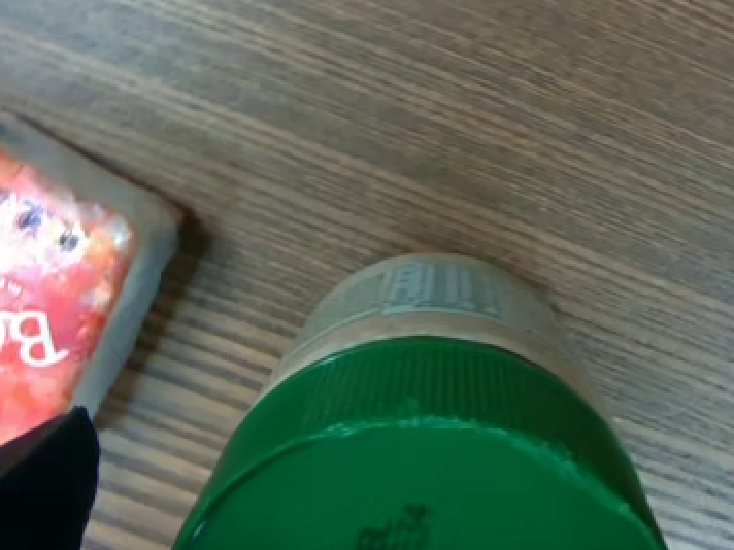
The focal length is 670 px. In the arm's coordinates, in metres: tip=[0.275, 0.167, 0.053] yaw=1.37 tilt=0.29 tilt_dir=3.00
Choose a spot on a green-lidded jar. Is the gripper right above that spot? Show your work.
Green-lidded jar: pixel (427, 462)
Going straight down, the gripper lands at: (416, 449)
Gap right in the picture ≈ 0.001 m
Gap up in the picture ≈ 0.010 m
Picture right, in the arm's axes = (cos(yaw), sin(yaw)) = (cos(1.37), sin(1.37)) = (0.199, 0.980)
Picture up, in the arm's axes = (-sin(yaw), cos(yaw)) = (-0.980, 0.199)
Move = gap right × picture right + gap up × picture up = 0.001 × (0.199, 0.980) + 0.010 × (-0.980, 0.199) = (-0.010, 0.003) m
Goal = tip + move = (0.275, 0.167) + (-0.010, 0.003) = (0.265, 0.170) m
Distance to move = √((-0.010)² + 0.003²) = 0.010 m
Lined up (within 0.02 m)? 0.010 < 0.02, so yes
